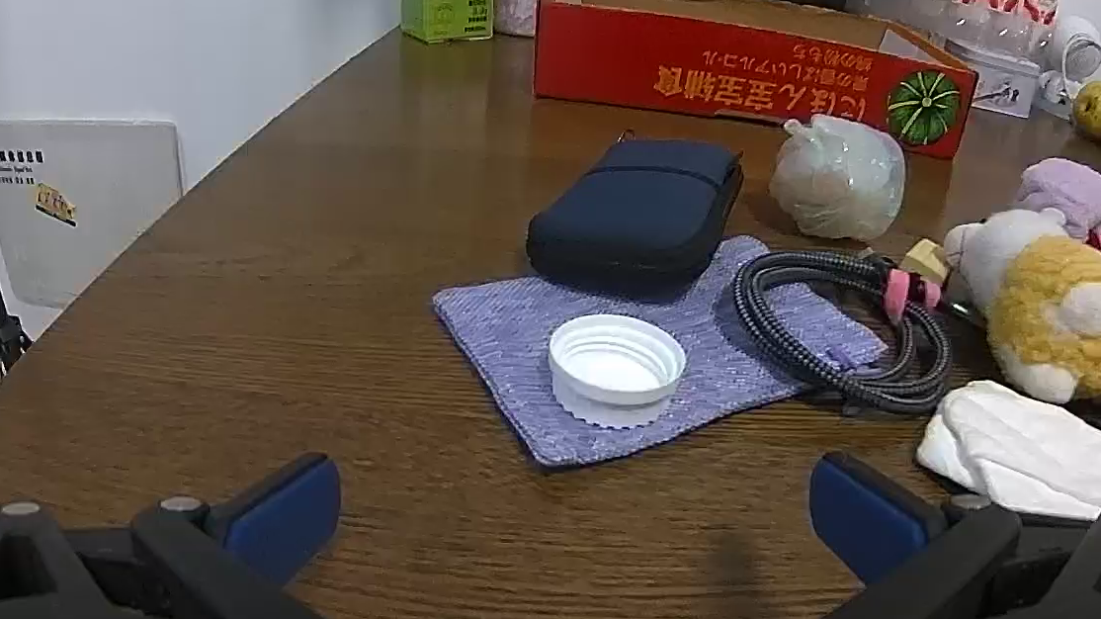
Could you tell me the width of the white cap at (616, 366)? -> 1.5 in
What distance separates the white cap at (616, 366) from the navy case at (637, 227)? -> 3.0 in
